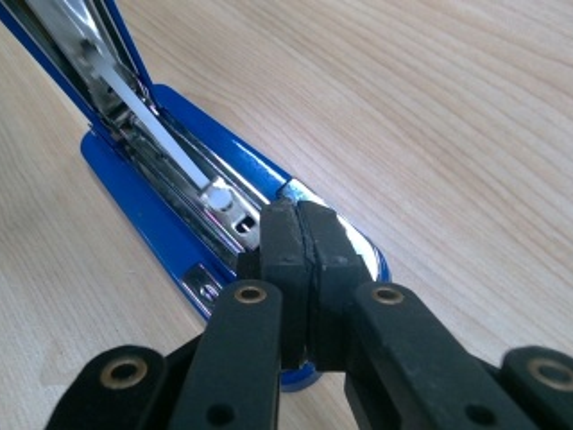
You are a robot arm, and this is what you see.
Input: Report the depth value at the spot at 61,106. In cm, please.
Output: It's 18.4 cm away.
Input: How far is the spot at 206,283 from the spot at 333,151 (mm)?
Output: Around 75 mm, point to point.
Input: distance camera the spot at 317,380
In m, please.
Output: Estimated at 0.122 m.
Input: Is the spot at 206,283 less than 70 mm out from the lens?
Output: No.
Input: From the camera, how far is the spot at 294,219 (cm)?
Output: It's 8.9 cm away.
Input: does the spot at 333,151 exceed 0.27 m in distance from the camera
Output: No.
